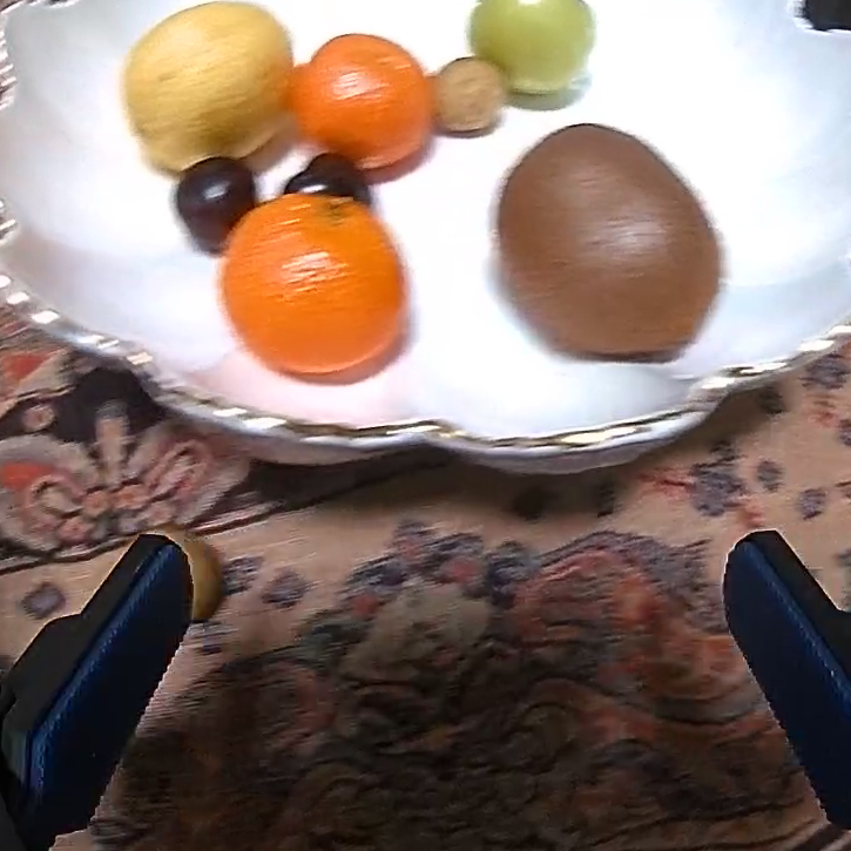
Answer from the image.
Which of the lemon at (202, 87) or the brown kiwi would a right-to-left scan of the image pass over second? the lemon
If the image were wrongly displayed as its mirror image, which way would one look from the lemon to find the brown kiwi, right or left? left
If the centre marker had to be moved to sit on the white scalloped bowl at (711, 66), should the marker go left or right? right
